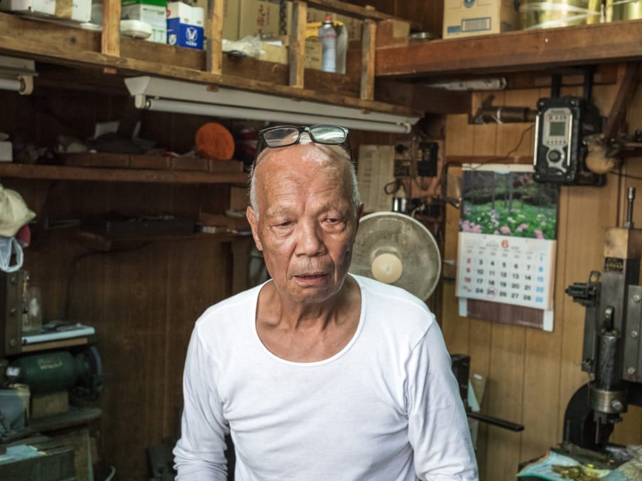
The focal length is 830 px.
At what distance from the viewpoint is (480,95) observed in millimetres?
4845

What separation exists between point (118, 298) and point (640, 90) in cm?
298

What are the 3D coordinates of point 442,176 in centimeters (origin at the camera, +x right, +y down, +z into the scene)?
(72, -38, 497)

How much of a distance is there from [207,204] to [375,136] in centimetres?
116

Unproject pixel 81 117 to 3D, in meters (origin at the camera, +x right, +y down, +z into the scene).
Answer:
(-1.25, -0.64, 4.32)

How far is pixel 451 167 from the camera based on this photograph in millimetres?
4933

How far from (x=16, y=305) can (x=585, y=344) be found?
2333 millimetres

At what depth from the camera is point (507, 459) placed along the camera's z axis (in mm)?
4763

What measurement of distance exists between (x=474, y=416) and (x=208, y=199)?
1976mm

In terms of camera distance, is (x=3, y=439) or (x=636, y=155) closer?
(x=3, y=439)

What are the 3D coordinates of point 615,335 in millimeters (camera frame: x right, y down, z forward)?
(1189, 385, 3374)

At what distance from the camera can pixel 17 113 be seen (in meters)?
4.08

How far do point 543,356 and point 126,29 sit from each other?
9.35 feet

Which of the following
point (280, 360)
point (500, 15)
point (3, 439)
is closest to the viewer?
point (280, 360)

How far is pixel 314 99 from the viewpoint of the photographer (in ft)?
13.0

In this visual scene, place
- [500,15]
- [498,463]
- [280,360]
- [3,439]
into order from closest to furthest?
[280,360]
[3,439]
[500,15]
[498,463]

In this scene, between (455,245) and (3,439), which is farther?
(455,245)

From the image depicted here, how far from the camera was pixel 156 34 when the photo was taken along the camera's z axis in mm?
3356

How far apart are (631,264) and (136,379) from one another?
2.79 meters

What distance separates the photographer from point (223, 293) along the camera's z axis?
518 cm

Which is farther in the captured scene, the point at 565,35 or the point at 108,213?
the point at 108,213

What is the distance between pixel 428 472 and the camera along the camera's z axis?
5.24ft

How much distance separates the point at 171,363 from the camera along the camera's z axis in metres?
4.95
